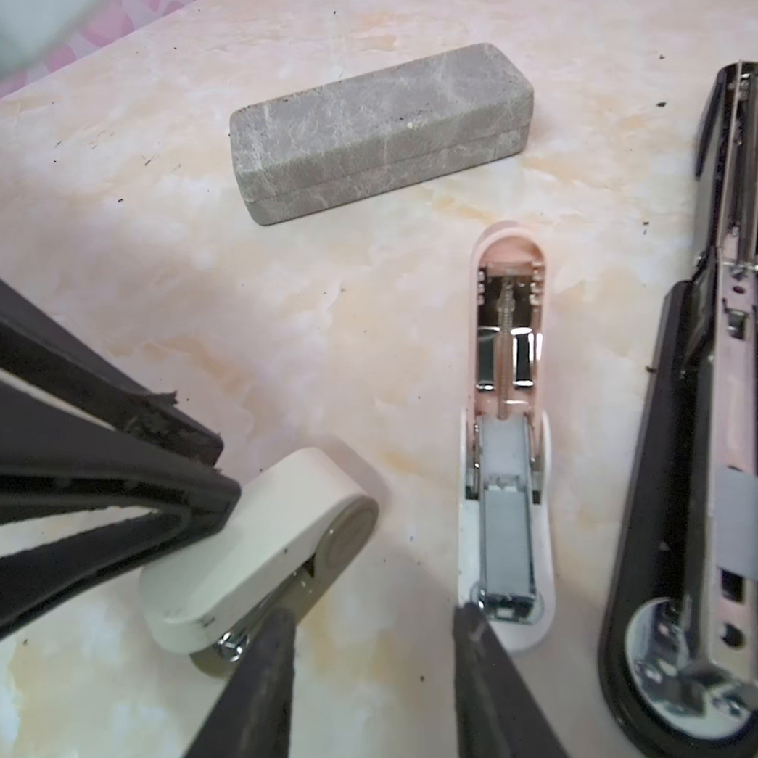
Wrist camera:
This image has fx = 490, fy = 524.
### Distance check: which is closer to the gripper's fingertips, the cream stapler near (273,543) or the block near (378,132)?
cream stapler

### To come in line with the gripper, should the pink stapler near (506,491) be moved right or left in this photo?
left

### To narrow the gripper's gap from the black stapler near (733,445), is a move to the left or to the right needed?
right

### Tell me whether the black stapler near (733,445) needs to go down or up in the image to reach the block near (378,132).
up

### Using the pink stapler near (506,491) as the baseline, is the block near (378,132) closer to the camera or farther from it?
farther

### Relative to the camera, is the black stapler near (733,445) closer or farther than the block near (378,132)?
closer

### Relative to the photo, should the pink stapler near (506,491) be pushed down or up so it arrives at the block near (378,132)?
up

